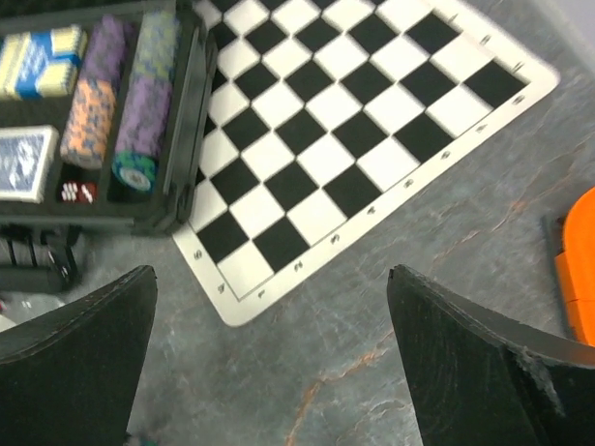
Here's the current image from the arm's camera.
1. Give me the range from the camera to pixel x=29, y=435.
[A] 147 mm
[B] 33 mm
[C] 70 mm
[C]
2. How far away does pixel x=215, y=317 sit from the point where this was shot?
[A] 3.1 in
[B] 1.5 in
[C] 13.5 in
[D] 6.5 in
[C]
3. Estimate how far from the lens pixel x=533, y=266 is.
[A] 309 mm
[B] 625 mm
[A]
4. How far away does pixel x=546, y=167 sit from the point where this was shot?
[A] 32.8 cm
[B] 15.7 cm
[A]
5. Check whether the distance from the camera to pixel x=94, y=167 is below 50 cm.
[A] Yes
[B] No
[A]
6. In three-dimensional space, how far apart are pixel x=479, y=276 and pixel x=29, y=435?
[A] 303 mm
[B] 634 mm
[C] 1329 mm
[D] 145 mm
[A]
